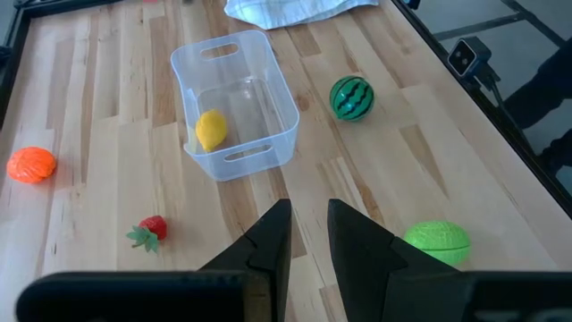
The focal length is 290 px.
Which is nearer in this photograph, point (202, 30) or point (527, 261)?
point (527, 261)

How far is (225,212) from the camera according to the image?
1.217 ft

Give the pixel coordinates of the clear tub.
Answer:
(234, 103)

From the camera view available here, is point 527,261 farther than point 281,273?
Yes

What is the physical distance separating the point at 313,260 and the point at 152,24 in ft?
1.806

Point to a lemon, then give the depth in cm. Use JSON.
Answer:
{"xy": [210, 130], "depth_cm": 39.3}

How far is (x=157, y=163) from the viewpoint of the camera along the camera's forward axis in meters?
0.412

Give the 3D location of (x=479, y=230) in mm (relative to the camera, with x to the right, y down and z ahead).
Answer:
(230, 79, 345)

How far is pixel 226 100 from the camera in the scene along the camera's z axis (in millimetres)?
465

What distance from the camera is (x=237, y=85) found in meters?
0.480

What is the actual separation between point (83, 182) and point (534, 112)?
68.0 centimetres

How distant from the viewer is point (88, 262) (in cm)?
34.7

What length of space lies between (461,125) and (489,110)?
0.053m

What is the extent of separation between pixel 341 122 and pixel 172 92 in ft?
0.926

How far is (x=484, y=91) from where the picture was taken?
440 millimetres

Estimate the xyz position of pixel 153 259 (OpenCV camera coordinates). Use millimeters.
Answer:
(-162, 115, 345)

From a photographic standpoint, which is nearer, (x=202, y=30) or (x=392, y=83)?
(x=392, y=83)

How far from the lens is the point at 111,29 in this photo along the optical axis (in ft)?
1.886

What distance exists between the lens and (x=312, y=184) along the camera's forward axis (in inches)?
15.15
